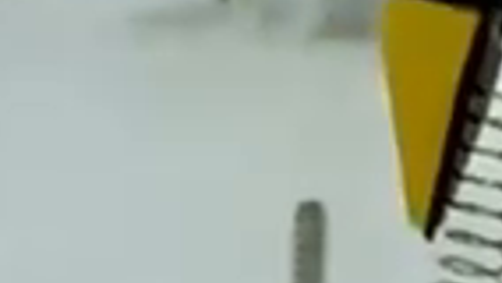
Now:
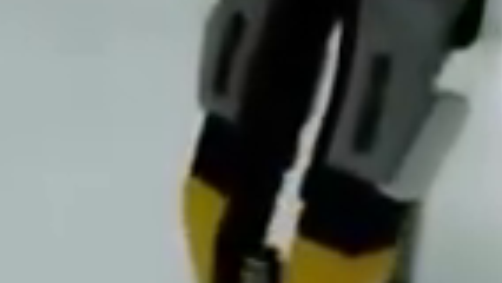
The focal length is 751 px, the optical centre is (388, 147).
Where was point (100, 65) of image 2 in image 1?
[5, 93]
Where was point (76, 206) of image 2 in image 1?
out of view
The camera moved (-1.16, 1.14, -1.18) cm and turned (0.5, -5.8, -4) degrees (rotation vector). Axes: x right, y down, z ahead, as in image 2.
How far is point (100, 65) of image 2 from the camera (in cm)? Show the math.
Same point in image 1: (5, 93)
Lens distortion: too large to triangulate
Estimated depth: about 64.9 cm
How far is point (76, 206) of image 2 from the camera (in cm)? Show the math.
Same point in image 1: out of view, so can't triangulate
Estimated depth: about 37.9 cm
